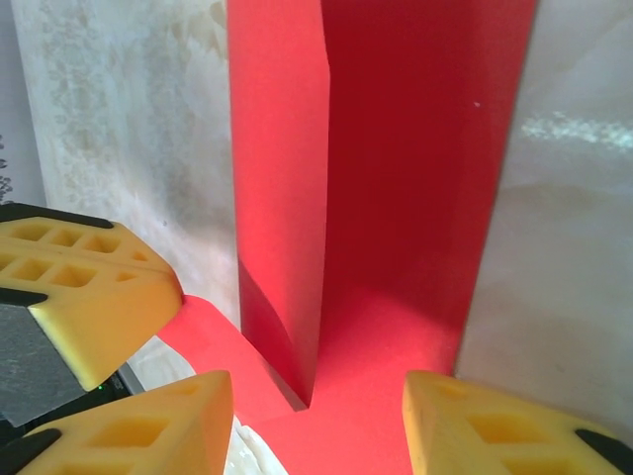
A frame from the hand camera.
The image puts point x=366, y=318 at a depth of eleven centimetres.
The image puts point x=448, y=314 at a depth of nine centimetres.
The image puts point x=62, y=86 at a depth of thirty-four centimetres.
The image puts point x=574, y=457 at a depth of six centimetres.
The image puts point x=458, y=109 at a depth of eight centimetres.
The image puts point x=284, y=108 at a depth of twelve centimetres.
